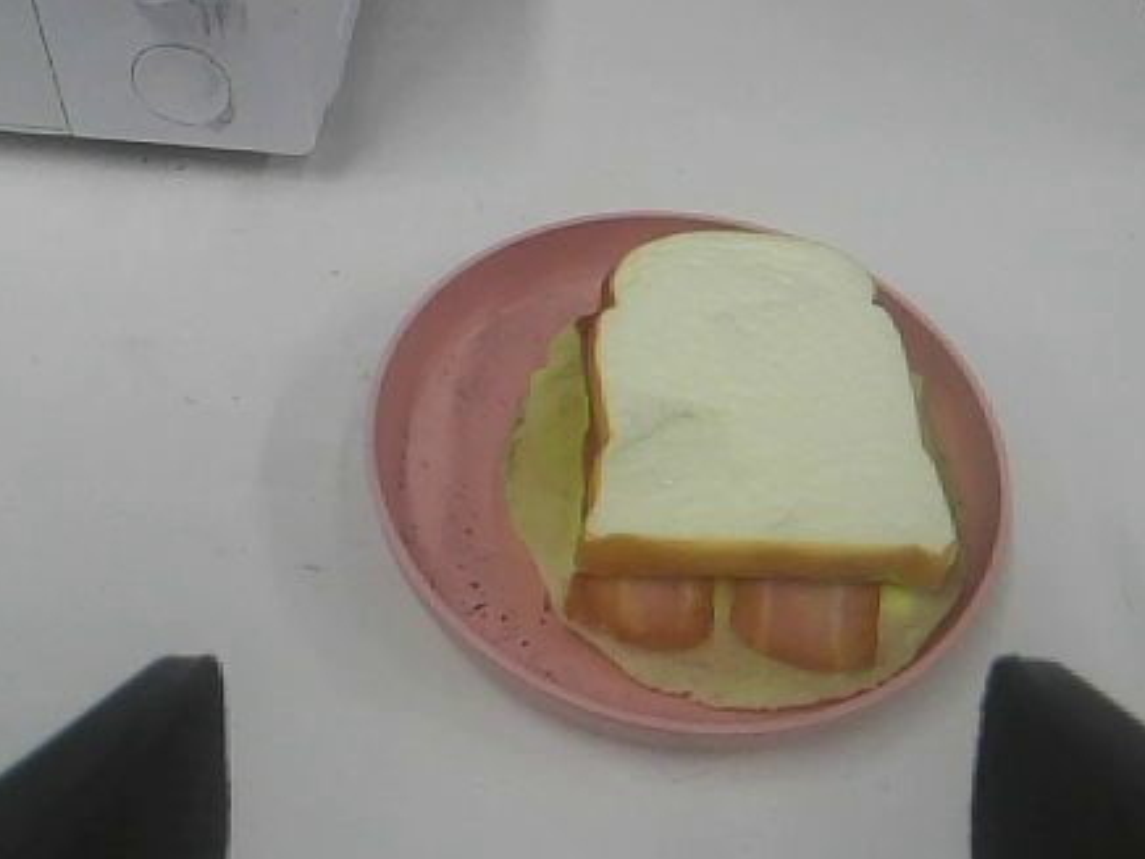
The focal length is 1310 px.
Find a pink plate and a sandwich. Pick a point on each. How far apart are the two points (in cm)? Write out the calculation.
Pink plate: pixel (466, 355), depth ≈ 46.0 cm
Sandwich: pixel (728, 500), depth ≈ 38.0 cm
Gap in the image plane ≈ 9.6 cm
Depth gap = 46.0 - 38.0 = 8.0 cm
Straight-line distance = √(gap in the image plane² + depth gap²) = √(9.6² + 8.0²) = 12.5 cm
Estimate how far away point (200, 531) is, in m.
0.419
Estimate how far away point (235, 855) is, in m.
0.355
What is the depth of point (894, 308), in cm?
47.0
